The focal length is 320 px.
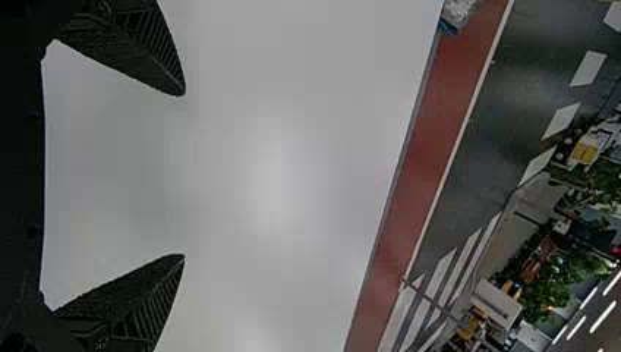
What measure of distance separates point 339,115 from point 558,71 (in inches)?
209.05

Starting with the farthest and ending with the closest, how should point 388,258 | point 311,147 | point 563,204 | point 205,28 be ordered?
point 563,204
point 388,258
point 311,147
point 205,28

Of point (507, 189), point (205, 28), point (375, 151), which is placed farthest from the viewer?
point (507, 189)

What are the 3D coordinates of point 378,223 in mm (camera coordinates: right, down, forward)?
(124, 89, 579)

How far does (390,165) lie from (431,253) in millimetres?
3752

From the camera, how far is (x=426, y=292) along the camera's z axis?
4.58 m

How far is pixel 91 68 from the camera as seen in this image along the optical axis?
20.1 cm

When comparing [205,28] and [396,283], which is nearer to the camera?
[205,28]

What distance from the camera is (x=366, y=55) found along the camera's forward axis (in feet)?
1.20

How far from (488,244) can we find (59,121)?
7019 mm

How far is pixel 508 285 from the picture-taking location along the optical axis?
25.726 feet

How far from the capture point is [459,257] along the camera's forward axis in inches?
194.88

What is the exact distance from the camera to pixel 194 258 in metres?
0.33

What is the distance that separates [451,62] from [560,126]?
532.9 cm

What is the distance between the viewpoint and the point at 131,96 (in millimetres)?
223

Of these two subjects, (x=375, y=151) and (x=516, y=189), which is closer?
(x=375, y=151)

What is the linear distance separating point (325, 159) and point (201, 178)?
16.3cm

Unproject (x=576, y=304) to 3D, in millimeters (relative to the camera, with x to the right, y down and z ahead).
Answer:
(8577, 4185, 10141)

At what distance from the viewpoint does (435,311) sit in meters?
5.53

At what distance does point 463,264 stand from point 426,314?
3.433 ft

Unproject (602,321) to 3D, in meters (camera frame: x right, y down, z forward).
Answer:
(7.757, 3.911, 8.373)

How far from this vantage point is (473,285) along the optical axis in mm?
6730
